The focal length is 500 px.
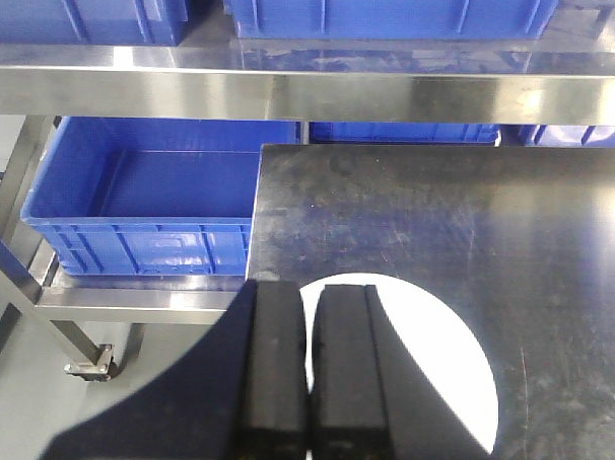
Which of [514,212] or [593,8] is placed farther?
[593,8]

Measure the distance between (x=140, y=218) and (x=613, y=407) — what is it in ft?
2.183

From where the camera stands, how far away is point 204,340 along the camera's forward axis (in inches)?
3.57

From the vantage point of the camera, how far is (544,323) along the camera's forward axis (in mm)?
426

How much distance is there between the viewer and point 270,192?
510mm

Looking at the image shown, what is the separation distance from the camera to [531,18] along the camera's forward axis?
18.90 inches

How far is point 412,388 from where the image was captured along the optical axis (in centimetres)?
8.2

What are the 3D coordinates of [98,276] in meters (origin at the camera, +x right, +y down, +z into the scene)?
(-0.390, 0.086, 0.940)

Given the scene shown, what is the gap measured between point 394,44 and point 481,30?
0.086 m

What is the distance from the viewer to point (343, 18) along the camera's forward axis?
0.494 m

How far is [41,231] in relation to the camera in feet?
2.686

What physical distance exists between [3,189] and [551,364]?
55.41 inches

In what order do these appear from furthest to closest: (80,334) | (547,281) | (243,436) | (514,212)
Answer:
1. (80,334)
2. (514,212)
3. (547,281)
4. (243,436)

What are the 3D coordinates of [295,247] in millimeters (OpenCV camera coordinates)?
(-11, 17, 470)

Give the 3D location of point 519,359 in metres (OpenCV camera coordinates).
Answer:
(0.167, 0.102, 0.409)

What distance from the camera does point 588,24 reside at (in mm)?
521

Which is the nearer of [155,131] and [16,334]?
[155,131]

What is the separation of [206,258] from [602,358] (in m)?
0.645

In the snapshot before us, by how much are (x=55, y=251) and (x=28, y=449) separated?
560 millimetres

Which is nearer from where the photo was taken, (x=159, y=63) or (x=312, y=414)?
(x=312, y=414)

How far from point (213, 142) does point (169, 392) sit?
107.9 cm

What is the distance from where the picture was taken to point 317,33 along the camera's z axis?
50.6 centimetres

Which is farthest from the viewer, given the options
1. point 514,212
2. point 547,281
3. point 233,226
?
point 233,226
